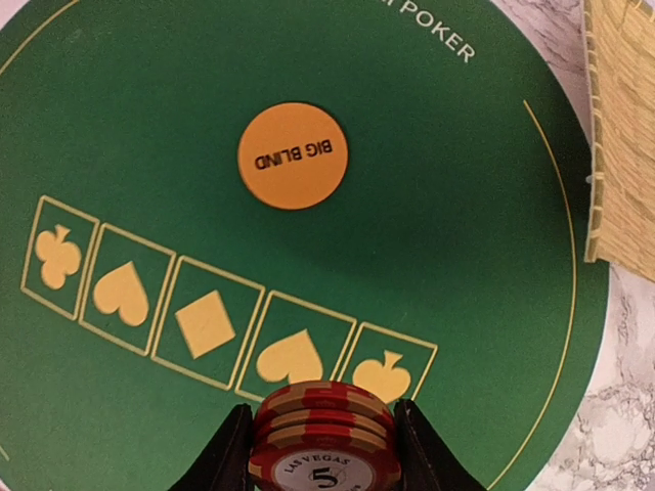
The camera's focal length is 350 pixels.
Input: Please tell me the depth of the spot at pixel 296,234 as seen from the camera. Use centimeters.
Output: Somewhere near 15.9 cm.
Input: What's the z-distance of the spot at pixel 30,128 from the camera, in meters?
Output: 0.146 m.
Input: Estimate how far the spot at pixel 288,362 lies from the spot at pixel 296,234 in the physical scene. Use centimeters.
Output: The distance is about 6.1 cm.
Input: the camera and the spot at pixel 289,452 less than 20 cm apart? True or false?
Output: True
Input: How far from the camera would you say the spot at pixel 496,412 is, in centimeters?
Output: The depth is 17.2 cm.
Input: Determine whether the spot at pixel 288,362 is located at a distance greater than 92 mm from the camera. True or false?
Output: True
